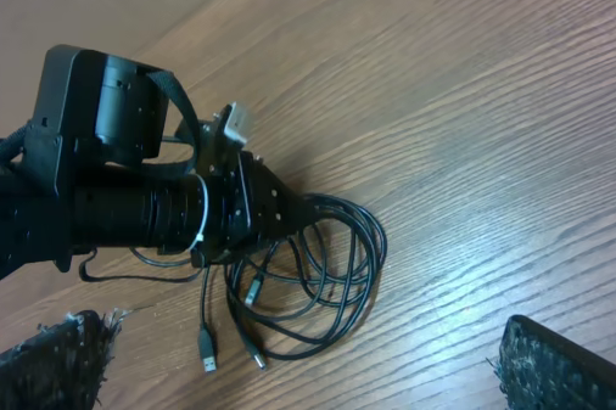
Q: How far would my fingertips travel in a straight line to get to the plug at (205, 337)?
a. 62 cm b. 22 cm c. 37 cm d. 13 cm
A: c
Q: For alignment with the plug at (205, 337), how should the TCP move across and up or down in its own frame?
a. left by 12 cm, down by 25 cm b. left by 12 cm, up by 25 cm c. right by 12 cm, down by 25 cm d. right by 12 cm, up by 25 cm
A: a
